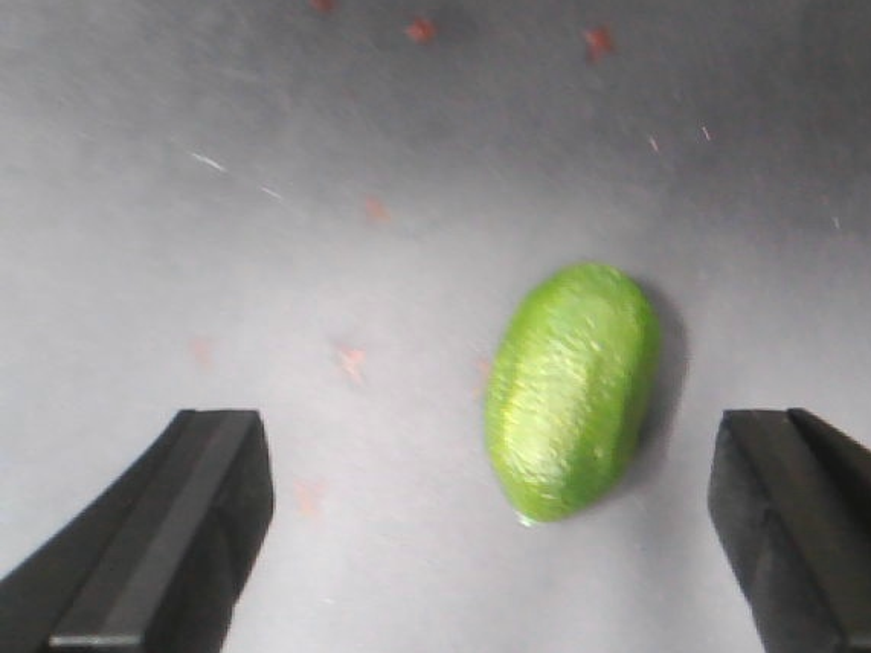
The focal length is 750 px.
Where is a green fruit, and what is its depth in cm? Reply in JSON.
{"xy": [574, 365], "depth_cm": 22.3}
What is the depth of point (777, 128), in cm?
27.3
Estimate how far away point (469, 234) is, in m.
0.288
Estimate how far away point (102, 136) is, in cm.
33.1
